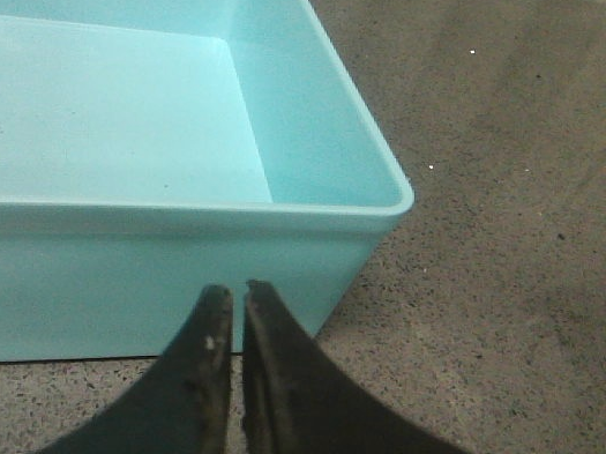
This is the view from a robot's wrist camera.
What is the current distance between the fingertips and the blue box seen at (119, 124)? 26.5 centimetres
